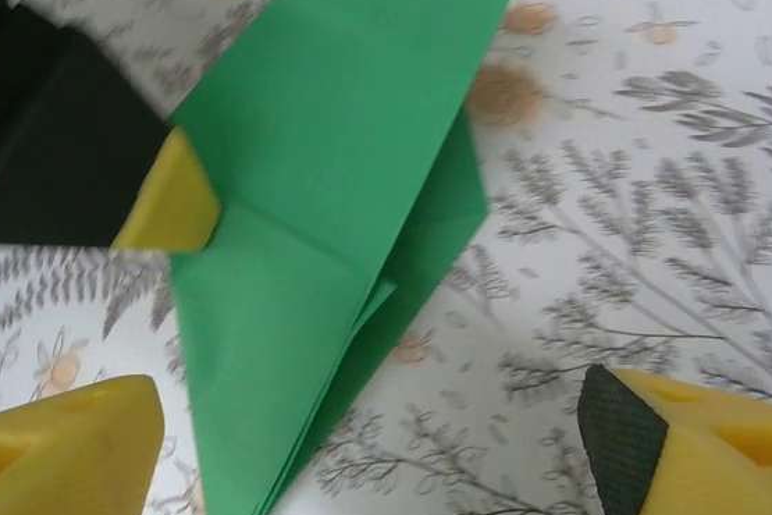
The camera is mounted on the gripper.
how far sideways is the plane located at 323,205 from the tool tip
left 1.5 centimetres

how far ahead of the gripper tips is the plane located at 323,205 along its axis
8.6 centimetres

